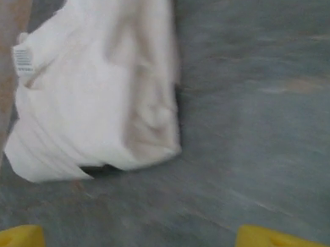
lens-to-shirt at (102, 103) distance: 9.7 inches.
farthest of point (97, 124) and the small white printed label at (23, 56): The small white printed label at (23, 56).
distance the shirt at (102, 103) to the small white printed label at (23, 56): 4.7 inches.
viewer distance to point (95, 12): 10.3 inches.
